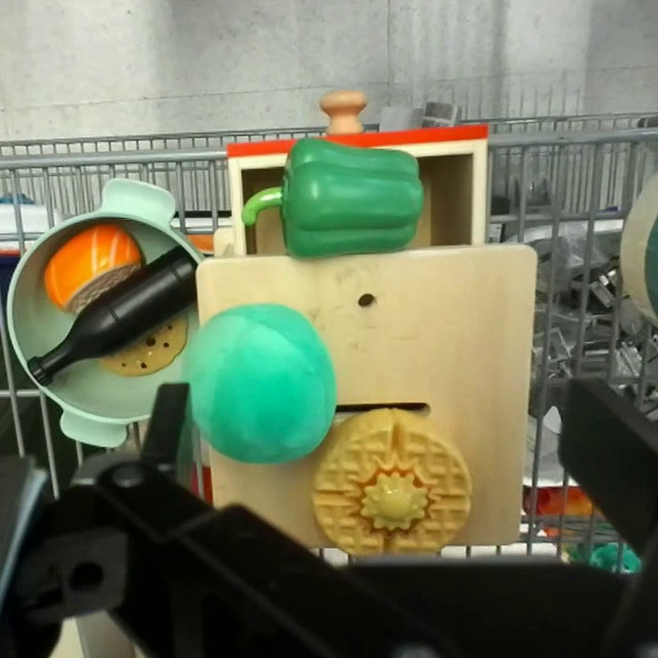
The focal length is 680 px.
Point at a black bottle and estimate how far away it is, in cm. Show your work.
Pixel: (152, 294)
Edge pixels: (99, 296), (129, 344)
Size in pixels = sqrt((129 - 99)**2 + (344 - 296)**2) = 57 px
Physical size ~ 3.1 cm
Distance from the camera = focal length * physical size / size in pixels = 680 * 3.1 / 57 = 37.0 cm
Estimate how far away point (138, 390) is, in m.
0.407
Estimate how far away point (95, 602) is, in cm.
11.7
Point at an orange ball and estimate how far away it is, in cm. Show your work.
Pixel: (94, 262)
Edge pixels: (48, 294), (129, 235)
Size in pixels = sqrt((129 - 48)**2 + (294 - 235)**2) = 100 px
Physical size ~ 5.6 cm
Distance from the camera = focal length * physical size / size in pixels = 680 * 5.6 / 100 = 38.1 cm
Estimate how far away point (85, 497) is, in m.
0.114
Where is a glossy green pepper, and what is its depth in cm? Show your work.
Pixel: (347, 198)
Edge pixels: (263, 191), (420, 214)
Size in pixels = sqrt((420 - 263)**2 + (214 - 191)**2) = 159 px
Physical size ~ 6.5 cm
Distance from the camera = focal length * physical size / size in pixels = 680 * 6.5 / 159 = 27.8 cm
